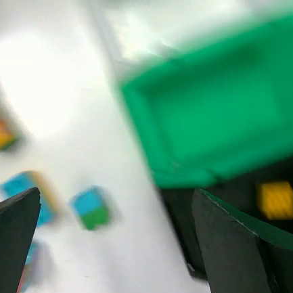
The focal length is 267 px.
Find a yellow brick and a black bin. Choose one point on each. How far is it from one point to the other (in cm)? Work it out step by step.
Yellow brick: at (277, 200), depth: about 30.9 cm
Black bin: at (234, 186), depth: about 31.8 cm
Offset in the image plane: about 5.0 cm
Depth offset = 31.8 - 30.9 = 0.9 cm
Distance = sqrt(offset in the image plane^2 + depth offset^2) = sqrt(5.0^2 + 0.9^2) = 5.1 cm
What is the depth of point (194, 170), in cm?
26.3
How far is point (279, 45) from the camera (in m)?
0.24
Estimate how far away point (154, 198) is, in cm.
33.1
